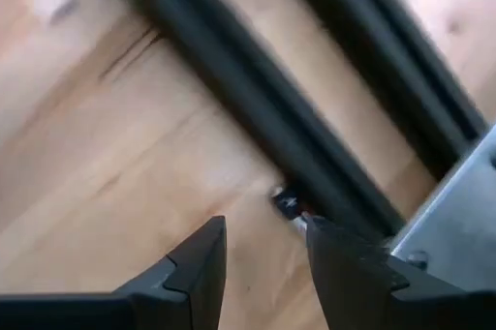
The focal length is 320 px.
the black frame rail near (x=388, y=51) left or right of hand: right
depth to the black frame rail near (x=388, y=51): 11.7 centimetres
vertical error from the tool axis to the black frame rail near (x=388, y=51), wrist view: 5.8 centimetres up
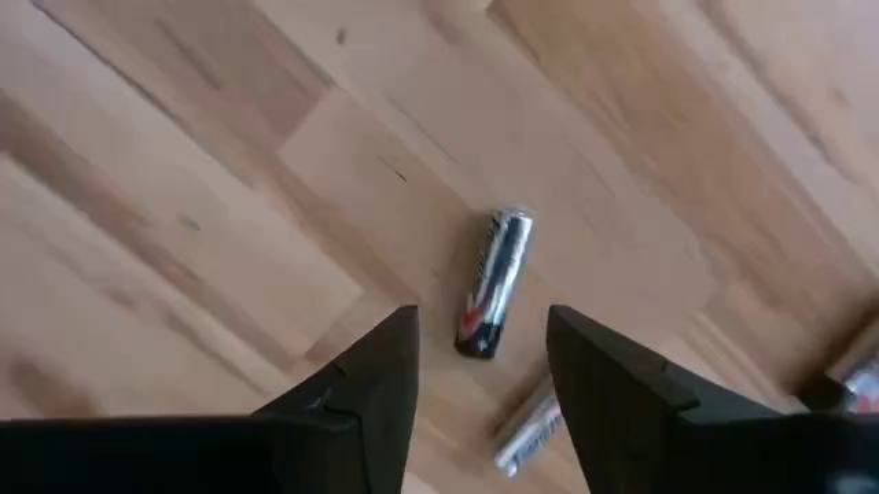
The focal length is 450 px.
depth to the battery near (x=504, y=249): 13.8 centimetres
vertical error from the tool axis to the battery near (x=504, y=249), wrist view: 0.7 centimetres up
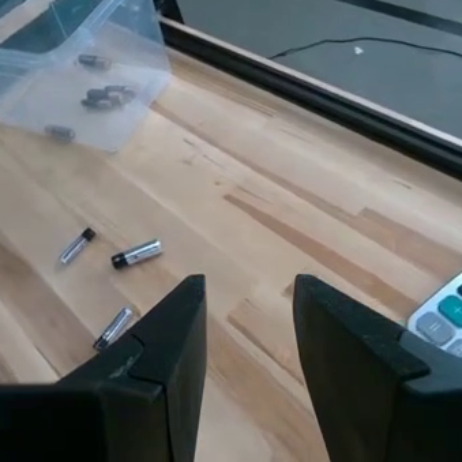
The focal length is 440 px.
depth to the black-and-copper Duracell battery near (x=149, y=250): 41.8 centimetres
